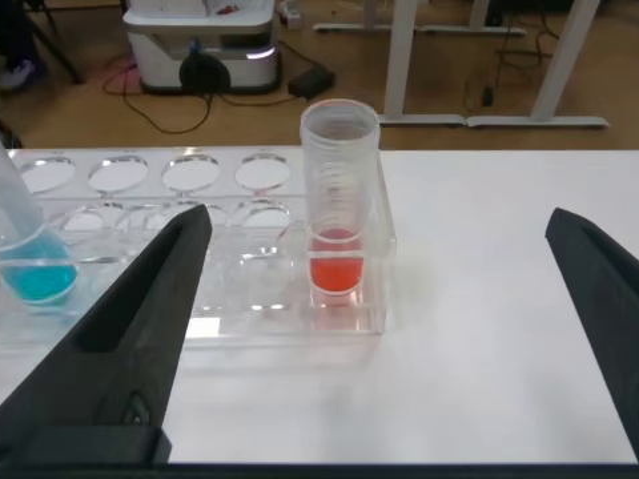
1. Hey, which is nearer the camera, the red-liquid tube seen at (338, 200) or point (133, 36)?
red-liquid tube seen at (338, 200)
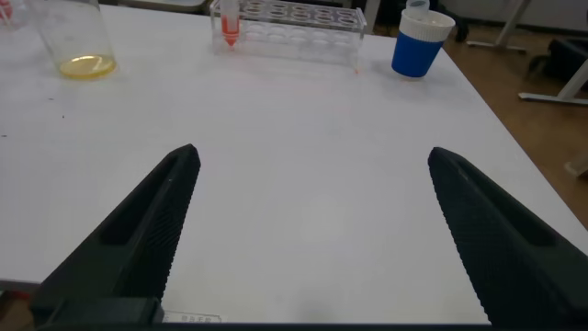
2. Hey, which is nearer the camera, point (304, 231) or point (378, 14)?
point (304, 231)
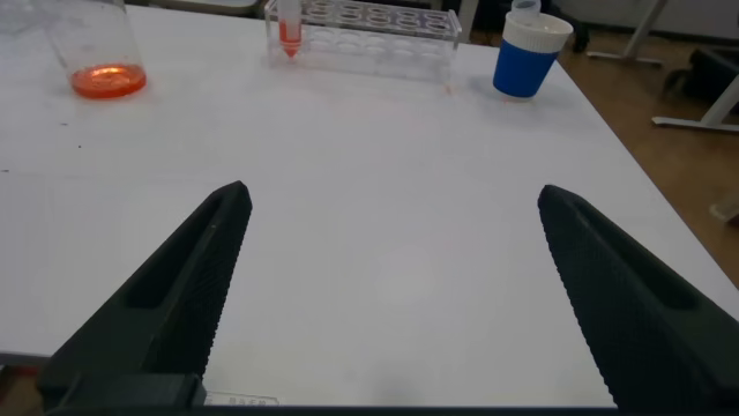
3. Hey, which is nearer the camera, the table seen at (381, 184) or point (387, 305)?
point (387, 305)
